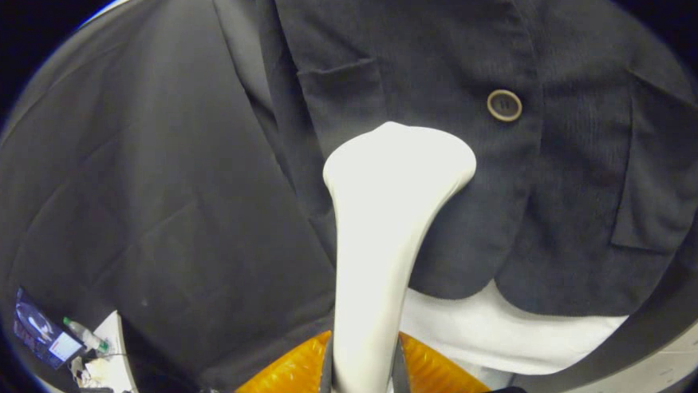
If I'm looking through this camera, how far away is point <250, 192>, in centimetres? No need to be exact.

88 cm

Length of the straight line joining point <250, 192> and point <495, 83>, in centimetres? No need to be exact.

88 cm

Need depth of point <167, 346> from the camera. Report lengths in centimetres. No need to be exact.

72 cm

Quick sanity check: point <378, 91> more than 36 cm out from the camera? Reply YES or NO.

NO

